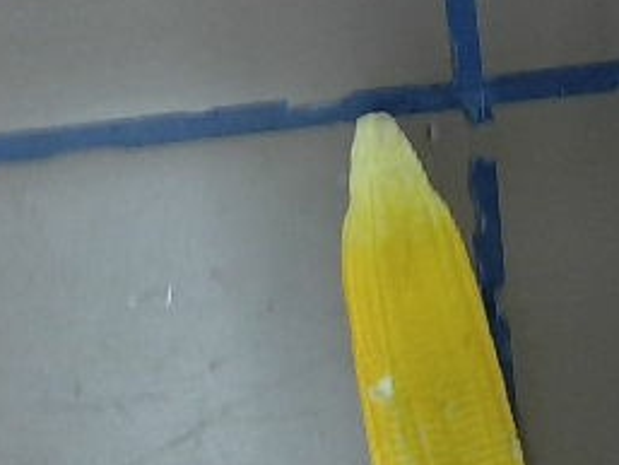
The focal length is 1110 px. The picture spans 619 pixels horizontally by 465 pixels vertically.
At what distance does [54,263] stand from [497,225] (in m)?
0.153

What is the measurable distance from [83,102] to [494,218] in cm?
14.3

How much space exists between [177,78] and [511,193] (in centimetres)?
11.8

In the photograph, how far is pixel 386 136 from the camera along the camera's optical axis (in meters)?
0.359

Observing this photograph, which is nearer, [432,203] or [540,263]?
[432,203]

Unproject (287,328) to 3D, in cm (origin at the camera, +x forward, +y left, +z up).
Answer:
(39.0, 0.8, -3.4)

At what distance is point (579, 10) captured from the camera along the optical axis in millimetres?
364

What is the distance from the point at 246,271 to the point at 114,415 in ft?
0.236

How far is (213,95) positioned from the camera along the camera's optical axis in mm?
374

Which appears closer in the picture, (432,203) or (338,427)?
(432,203)

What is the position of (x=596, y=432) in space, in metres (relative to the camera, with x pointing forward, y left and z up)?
(0.392, -0.103, -0.072)

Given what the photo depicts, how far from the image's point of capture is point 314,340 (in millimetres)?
390

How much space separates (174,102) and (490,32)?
106mm

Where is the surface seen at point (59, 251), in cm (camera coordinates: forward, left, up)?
(38.7, 8.5, -0.7)

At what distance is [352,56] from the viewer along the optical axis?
0.370 meters

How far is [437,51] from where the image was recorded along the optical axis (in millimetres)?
369

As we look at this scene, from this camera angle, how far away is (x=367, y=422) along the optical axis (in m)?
0.359

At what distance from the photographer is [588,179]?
1.229 feet

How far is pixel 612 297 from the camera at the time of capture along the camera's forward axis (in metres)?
0.382

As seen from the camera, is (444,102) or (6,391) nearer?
(444,102)

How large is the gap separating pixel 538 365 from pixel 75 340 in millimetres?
163
